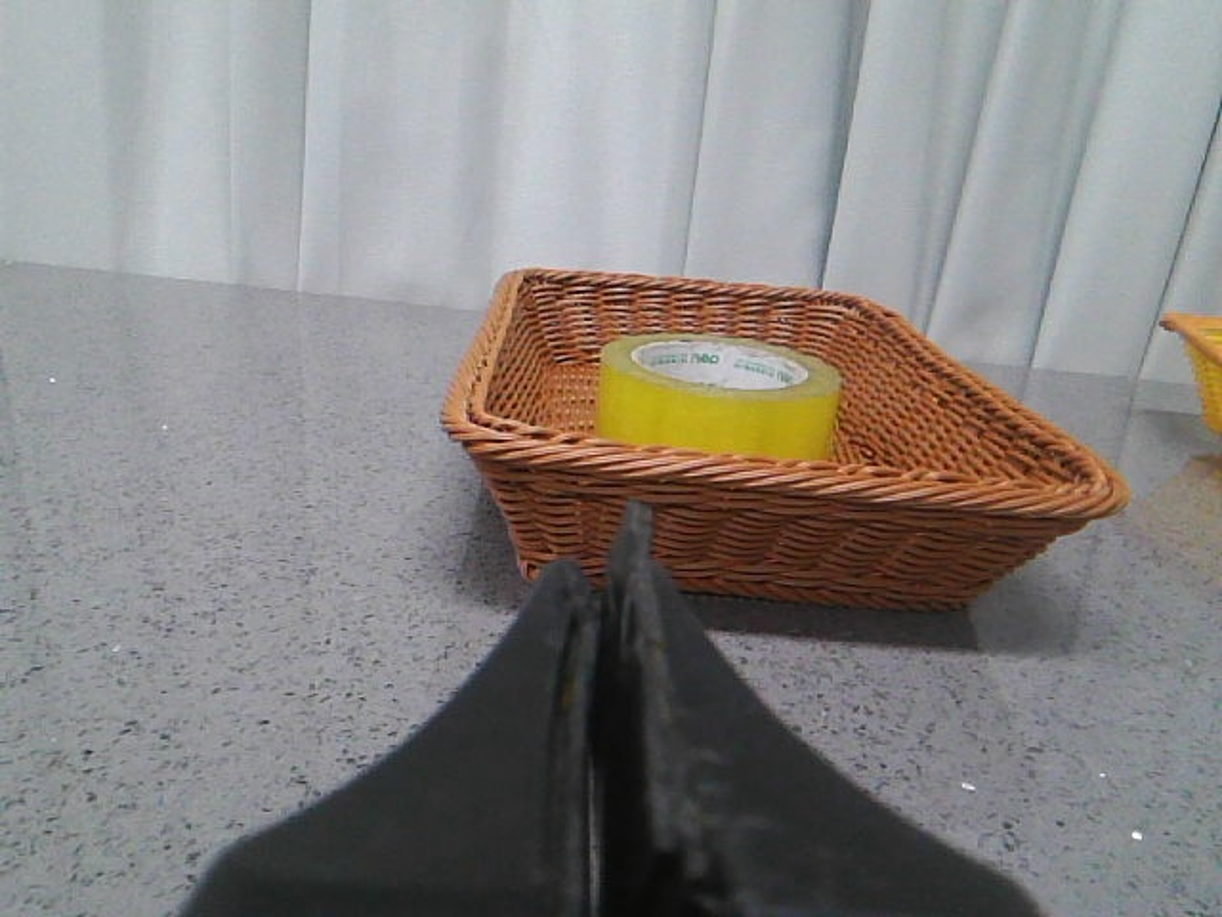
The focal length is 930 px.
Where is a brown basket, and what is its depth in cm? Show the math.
Pixel: (948, 486)
Opposite edges: (444, 414), (1115, 472)
Span in pixels = √((1115 − 444)² + (472 − 414)²) = 674 px
True span ≈ 23.7 cm
Distance from the camera = focal length × true span ÷ span in pixels = 930 × 23.7 ÷ 674 = 32.7 cm
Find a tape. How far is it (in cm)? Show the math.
Pixel: (711, 392)
Opposite edges: (600, 382), (838, 406)
Span in pixels = √((838 − 600)² + (406 − 382)²) = 239 px
True span ≈ 10.4 cm
Distance from the camera = focal length × true span ÷ span in pixels = 930 × 10.4 ÷ 239 = 40.5 cm
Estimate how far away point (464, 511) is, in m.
0.40
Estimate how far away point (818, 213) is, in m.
0.76
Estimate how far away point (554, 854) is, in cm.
6.0
